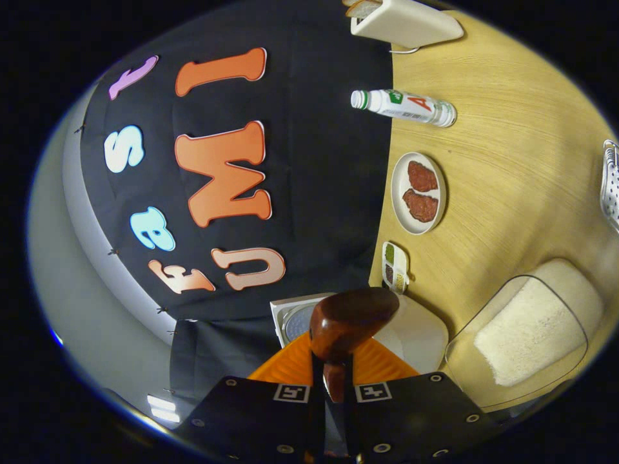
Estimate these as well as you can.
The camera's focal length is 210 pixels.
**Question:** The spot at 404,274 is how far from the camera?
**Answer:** approximately 561 mm

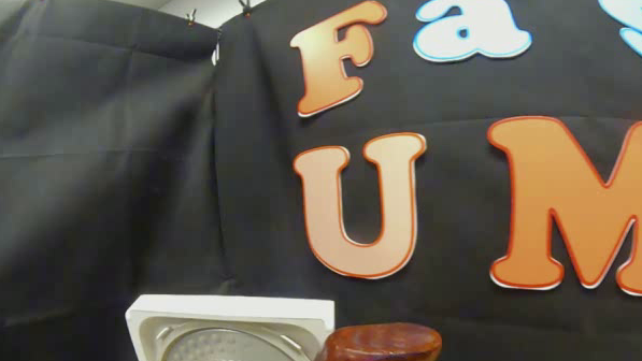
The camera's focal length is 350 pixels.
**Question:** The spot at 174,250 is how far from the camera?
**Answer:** approximately 888 mm

